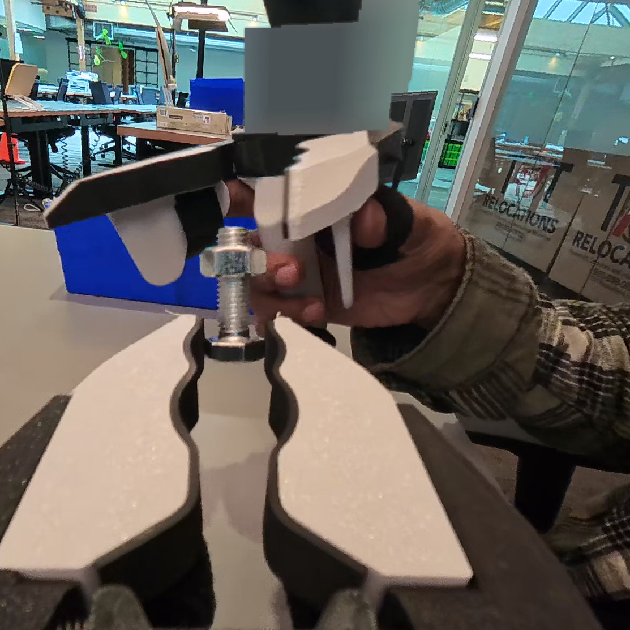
<question>Are the camera and point (x=160, y=613) separated by more than 30 cm? (yes/no)</question>
<answer>No.</answer>
<question>What's the distance from my viewpoint to point (x=433, y=149) (centimetres)? Tell me briefly.</question>
<answer>Maybe 516.8 cm.</answer>
<question>I need to know if point (x=555, y=200) is closer than 700 cm to the camera. (yes/no)</question>
<answer>Yes.</answer>
<question>What distance separates point (x=99, y=521) from the camera (centimetres)? Tell me briefly.</question>
<answer>Somewhere near 6.2 cm.</answer>
<question>camera to point (x=220, y=562) distance pls
Report lengths in centimetres. Tell me briefly.</question>
<answer>The depth is 22.8 cm.</answer>
<question>Which object has the greater depth, point (x=50, y=411) or point (x=377, y=158)? Tell me briefly.</question>
<answer>point (x=377, y=158)</answer>
